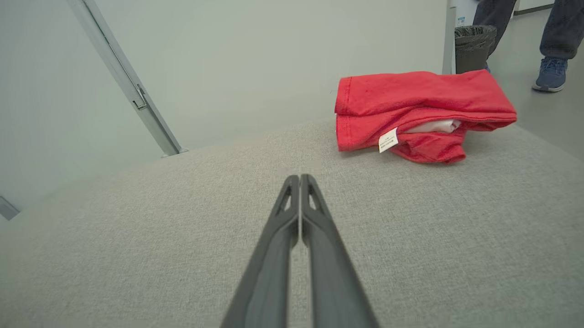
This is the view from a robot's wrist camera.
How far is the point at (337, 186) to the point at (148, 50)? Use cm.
70.6 cm
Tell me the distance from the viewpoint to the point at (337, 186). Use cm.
26.0 cm
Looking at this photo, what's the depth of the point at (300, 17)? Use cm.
60.6 cm
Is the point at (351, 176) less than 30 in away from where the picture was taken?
yep
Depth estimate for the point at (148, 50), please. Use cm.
64.2 cm
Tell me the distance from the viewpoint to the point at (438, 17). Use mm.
607 mm
